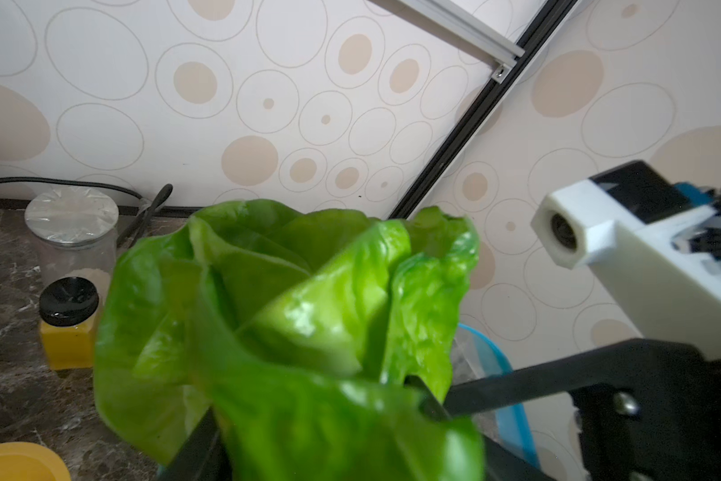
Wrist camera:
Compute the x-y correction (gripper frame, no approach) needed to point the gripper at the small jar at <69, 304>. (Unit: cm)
left 23.3, down 9.9
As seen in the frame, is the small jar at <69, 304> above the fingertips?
yes
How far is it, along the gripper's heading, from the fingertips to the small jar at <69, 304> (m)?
0.152
